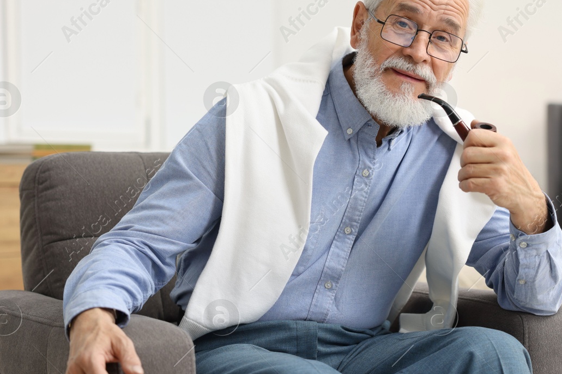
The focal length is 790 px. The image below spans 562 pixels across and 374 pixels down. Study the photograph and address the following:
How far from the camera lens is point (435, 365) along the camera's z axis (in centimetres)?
127

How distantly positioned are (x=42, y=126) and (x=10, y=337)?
2147 millimetres

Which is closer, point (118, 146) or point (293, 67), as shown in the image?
point (293, 67)

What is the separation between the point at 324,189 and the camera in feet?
4.84

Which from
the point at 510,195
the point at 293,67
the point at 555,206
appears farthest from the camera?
the point at 555,206

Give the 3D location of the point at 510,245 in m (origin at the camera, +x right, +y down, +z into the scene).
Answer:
(0.41, 0.10, 1.38)

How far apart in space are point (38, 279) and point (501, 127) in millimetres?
3069

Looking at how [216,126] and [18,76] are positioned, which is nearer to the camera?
[216,126]

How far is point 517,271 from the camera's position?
1358 millimetres

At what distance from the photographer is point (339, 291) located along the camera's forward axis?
146cm

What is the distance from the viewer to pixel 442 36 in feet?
4.88

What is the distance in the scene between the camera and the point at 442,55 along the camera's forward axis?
150 cm

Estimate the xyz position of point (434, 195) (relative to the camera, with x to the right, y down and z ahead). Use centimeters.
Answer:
(30, 2, 153)

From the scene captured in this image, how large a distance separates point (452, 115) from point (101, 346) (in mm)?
781

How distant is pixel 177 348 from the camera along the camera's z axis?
1.08 meters

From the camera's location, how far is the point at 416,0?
4.87ft

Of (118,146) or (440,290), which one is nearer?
(440,290)

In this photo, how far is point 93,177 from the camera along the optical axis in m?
1.64

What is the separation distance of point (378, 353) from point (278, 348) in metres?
0.18

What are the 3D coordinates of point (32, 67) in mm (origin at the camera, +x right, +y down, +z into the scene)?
(-1007, -486, 3290)

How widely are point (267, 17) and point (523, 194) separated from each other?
10.2 ft

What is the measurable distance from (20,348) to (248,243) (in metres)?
0.41

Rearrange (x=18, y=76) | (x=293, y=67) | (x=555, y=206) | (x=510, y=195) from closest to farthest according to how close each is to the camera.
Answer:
(x=510, y=195) < (x=293, y=67) < (x=18, y=76) < (x=555, y=206)
